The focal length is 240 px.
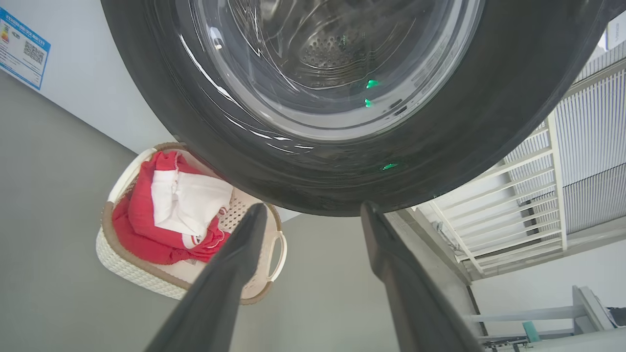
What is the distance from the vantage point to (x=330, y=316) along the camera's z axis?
84.7cm

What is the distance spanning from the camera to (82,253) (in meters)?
0.364

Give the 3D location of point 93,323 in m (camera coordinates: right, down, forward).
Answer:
(-0.338, 0.215, 0.342)

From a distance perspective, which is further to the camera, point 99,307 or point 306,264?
point 306,264

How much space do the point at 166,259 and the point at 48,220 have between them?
7.33 inches

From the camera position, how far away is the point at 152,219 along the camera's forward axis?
402 mm

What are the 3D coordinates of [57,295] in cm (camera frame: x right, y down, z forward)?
(-37.4, 16.4, 32.2)

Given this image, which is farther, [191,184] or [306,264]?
[306,264]

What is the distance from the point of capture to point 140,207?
39.5 centimetres

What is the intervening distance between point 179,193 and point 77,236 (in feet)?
0.568

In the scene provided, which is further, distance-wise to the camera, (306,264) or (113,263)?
(306,264)

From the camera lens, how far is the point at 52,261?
0.330m

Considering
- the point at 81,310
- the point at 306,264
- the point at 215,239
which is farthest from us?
the point at 306,264

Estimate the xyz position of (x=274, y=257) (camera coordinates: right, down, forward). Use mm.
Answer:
(-126, 239, 772)

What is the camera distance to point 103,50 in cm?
38.8

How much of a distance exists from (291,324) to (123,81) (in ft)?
2.318

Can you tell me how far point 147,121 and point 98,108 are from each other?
10.5cm

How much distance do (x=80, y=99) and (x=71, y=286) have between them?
1.132ft

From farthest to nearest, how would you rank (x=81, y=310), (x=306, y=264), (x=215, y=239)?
(x=306, y=264)
(x=215, y=239)
(x=81, y=310)

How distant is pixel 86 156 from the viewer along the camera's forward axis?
416 mm

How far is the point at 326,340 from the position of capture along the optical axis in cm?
77.5

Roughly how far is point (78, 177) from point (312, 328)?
712 millimetres

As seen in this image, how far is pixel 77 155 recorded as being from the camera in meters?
0.405
